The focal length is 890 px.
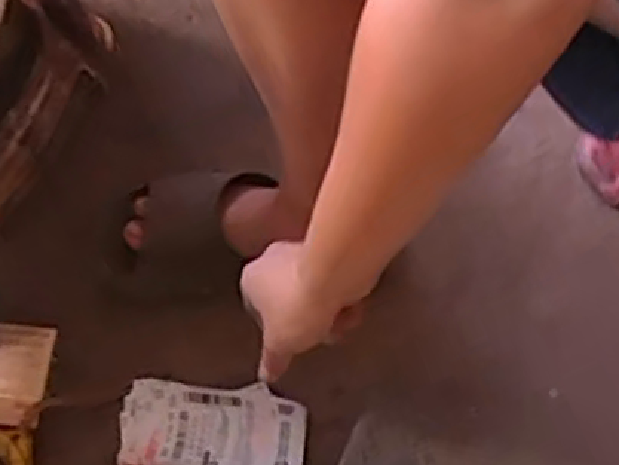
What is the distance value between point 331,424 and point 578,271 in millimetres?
282

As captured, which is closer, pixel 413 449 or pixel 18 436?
pixel 413 449

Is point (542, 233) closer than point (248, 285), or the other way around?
point (248, 285)

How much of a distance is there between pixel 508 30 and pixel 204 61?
590 mm

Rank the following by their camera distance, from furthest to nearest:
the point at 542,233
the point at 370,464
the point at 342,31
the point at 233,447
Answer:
the point at 542,233 → the point at 233,447 → the point at 370,464 → the point at 342,31

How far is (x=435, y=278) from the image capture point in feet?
2.79

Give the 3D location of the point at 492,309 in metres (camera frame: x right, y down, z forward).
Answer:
(0.177, 0.075, 0.848)

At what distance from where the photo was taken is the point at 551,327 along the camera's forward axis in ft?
2.75

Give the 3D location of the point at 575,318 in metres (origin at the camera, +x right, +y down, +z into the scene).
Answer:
(0.257, 0.083, 0.840)

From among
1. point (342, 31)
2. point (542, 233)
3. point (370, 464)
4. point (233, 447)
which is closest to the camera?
point (342, 31)

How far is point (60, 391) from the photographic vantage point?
2.712 feet

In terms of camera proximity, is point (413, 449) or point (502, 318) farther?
point (502, 318)

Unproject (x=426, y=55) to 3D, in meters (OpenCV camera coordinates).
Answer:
(0.055, -0.083, 0.415)

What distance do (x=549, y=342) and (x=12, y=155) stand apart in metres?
0.52

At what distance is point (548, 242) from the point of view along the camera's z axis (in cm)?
86.2

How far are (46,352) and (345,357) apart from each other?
0.869ft

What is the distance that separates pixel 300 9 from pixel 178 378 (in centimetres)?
38.3

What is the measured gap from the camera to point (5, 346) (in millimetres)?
824

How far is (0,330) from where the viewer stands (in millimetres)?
830

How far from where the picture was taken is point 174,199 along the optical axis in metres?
0.80

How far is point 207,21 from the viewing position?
0.94 m

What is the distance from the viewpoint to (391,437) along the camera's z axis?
0.71 meters

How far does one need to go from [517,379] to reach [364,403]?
0.473 ft
